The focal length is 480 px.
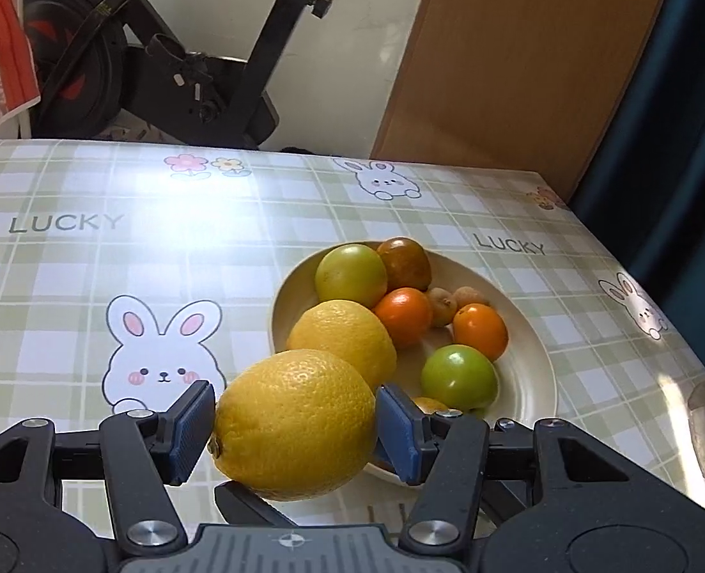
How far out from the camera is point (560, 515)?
6.4cm

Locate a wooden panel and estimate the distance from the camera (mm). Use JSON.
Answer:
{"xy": [526, 7], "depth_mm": 512}

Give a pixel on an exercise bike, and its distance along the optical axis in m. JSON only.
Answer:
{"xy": [187, 57], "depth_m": 0.741}

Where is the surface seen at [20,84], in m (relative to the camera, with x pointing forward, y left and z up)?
(0.850, 0.765, 0.483)

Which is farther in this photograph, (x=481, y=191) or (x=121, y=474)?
(x=481, y=191)

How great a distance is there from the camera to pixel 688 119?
1.606ft

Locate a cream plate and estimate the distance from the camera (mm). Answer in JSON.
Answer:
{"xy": [539, 371], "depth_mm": 306}

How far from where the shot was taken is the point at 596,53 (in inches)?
20.77

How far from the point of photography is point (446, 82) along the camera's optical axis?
0.602m

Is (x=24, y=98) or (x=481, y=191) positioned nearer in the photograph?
(x=481, y=191)

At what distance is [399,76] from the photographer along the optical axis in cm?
61.0

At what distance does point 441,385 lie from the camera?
252mm

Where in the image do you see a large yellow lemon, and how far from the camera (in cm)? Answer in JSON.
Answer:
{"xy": [296, 410], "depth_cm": 13.4}

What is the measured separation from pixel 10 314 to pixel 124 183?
0.165m

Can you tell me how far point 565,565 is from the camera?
0.174 ft

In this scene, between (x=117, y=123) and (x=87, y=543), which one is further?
(x=117, y=123)

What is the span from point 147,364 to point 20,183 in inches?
8.73

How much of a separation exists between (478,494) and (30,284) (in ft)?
0.963

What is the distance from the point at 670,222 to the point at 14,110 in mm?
1298

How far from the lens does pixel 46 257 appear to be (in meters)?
0.277

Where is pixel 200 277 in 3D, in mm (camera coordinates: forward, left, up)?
(309, 102, 6)
